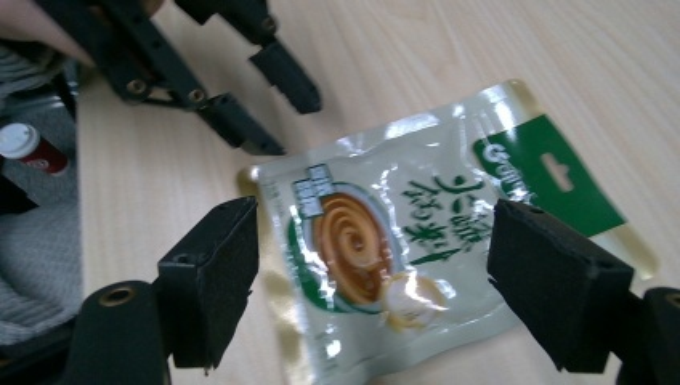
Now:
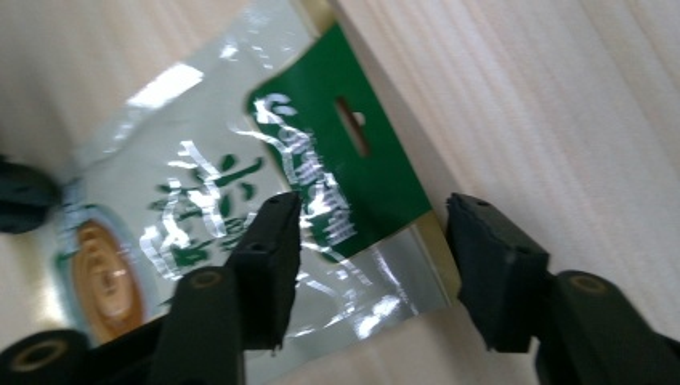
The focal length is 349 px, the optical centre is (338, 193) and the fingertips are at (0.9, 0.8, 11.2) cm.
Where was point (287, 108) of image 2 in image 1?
[504, 154]
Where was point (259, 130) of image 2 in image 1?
[480, 164]
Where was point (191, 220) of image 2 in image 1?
[432, 210]
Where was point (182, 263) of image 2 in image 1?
[424, 237]
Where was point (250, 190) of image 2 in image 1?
[474, 200]
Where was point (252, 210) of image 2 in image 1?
[474, 213]
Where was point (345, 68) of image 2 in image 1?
[549, 138]
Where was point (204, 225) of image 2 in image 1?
[441, 215]
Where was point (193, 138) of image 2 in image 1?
[432, 158]
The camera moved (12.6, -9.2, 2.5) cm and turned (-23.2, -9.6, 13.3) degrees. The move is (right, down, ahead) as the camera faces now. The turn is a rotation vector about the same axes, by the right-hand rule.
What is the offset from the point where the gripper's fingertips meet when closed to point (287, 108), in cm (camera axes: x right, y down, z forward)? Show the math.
In image 1: (504, 154)
Lens distortion: small
Without the rotation = (504, 154) rotated by (23.2, 9.6, -13.3) degrees = (585, -79)
Disparity in x = 585 - 287 = 298 px
Pixels from centre = 585 - 338 = 247 px
Depth = (focal length × move right - pixels from centre × move ahead) / disparity = (349 × 12.6 - 247 × 2.5) / 298 = (4397.4 - 617.5) / 298 = 3779.9 / 298 = 12.7 cm
Right of the camera = (x - centre x) × depth / focal length = (287 - 338) × 12.7 / 349 = -1.9 cm
Down from the camera = (y - centre y) × depth / focal length = (108 - 193) × 12.7 / 349 = -3.1 cm
Offset = (right, down, depth) - fingertips = (-1.9, -3.1, 12.7) - (0.9, 0.8, 11.2) = (-2.8, -3.9, 1.5) cm
Between the fingers? no
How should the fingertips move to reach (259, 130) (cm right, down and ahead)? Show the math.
In image 1: (480, 164)
Lens distortion: small
Without the rotation = (480, 164) rotated by (23.2, 9.6, -13.3) degrees = (552, -54)
Disparity in x = 552 - 259 = 293 px
Pixels from centre = 552 - 338 = 214 px
Depth = (focal length × move right - pixels from centre × move ahead) / disparity = (349 × 12.6 - 214 × 2.5) / 293 = (4397.4 - 535) / 293 = 3862.4 / 293 = 13.2 cm
Right of the camera = (x - centre x) × depth / focal length = (259 - 338) × 13.2 / 349 = -3.0 cm
Down from the camera = (y - centre y) × depth / focal length = (130 - 193) × 13.2 / 349 = -2.4 cm
Offset = (right, down, depth) - fingertips = (-3.0, -2.4, 13.2) - (0.9, 0.8, 11.2) = (-3.9, -3.2, 2.0) cm
Between the fingers? no
